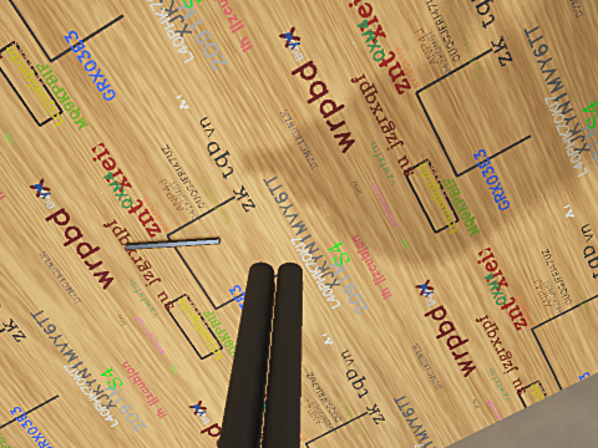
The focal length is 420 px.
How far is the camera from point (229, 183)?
0.227m

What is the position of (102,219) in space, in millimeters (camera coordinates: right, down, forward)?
(-105, -2, 231)

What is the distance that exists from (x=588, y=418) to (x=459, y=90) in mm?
417

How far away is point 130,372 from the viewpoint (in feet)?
0.824

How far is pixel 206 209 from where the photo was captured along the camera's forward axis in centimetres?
23.0

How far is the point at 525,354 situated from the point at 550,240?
0.070 metres

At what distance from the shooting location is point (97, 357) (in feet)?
0.817

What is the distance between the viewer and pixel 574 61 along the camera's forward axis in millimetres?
211

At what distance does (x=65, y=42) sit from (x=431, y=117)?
0.615ft

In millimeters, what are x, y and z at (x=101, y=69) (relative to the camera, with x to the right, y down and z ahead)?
(-98, -78, 215)

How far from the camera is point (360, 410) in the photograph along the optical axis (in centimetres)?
25.5

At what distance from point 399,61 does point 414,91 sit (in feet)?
0.055

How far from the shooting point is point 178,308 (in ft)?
0.794

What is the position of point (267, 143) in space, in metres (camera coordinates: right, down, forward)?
(-0.016, -0.042, 0.222)

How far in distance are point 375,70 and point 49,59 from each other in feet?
0.534

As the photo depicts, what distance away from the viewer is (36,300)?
0.793 feet

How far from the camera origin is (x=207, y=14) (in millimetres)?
209
